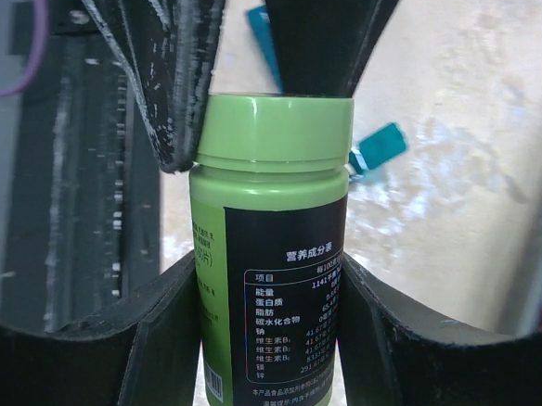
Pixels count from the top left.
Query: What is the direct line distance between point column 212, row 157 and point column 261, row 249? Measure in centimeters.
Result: 2.7 cm
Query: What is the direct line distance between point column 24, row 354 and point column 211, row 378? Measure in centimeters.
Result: 9.1 cm
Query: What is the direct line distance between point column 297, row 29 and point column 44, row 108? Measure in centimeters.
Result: 36.2 cm
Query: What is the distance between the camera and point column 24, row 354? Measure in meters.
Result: 0.043 m
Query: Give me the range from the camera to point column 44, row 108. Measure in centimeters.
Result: 37.6 cm
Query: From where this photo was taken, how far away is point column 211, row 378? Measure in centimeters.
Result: 12.3 cm
